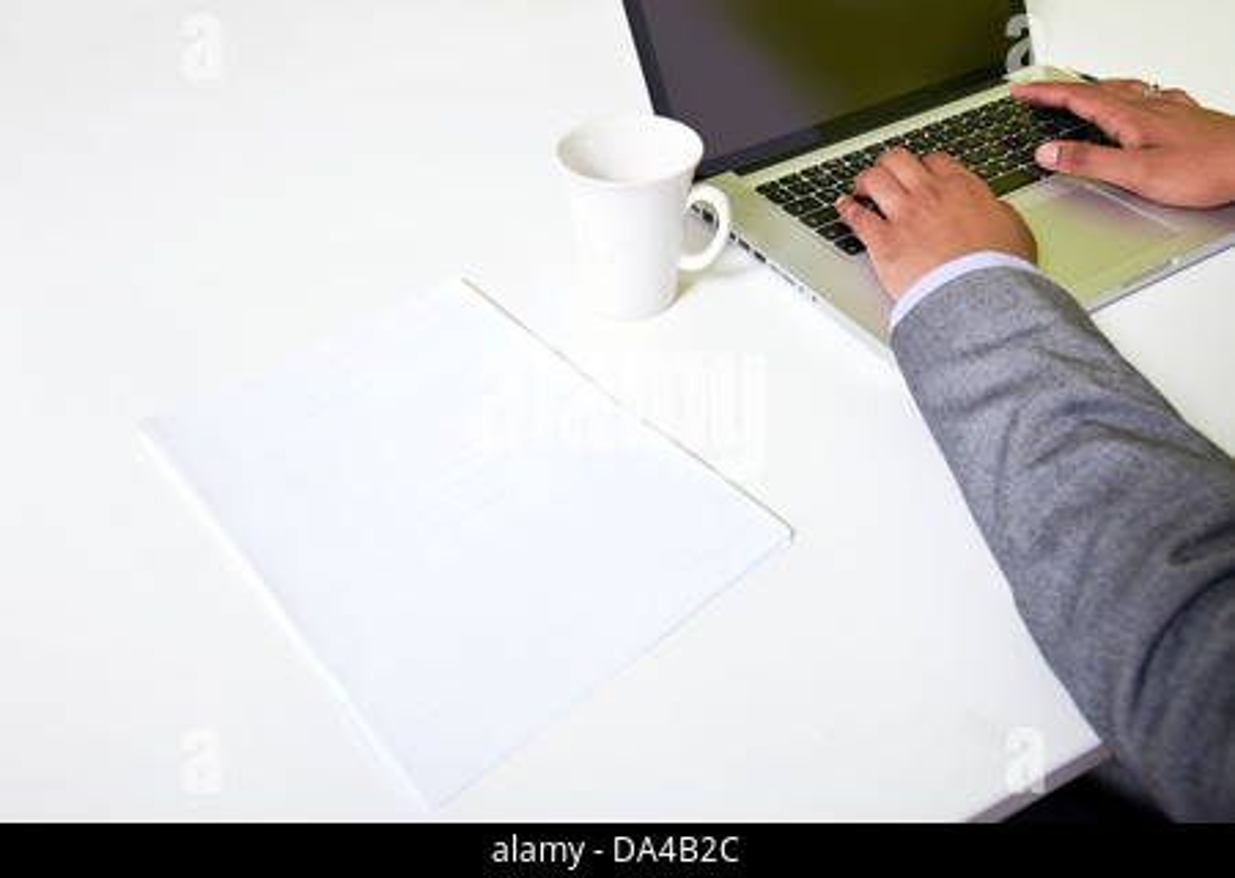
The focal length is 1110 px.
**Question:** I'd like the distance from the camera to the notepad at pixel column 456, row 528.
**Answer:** Approximately 49.1 cm

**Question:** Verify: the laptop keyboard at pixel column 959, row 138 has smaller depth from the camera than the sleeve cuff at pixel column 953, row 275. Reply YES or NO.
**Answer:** NO

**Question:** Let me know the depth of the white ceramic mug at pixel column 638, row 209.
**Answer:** Approximately 54.5 cm

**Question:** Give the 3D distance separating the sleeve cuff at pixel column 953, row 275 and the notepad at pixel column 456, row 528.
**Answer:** Approximately 27.3 cm

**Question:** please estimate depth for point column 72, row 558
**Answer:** Approximately 49.0 cm

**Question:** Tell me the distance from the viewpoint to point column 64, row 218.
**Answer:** Approximately 67.3 cm

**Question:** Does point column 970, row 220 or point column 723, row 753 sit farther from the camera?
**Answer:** Point column 970, row 220

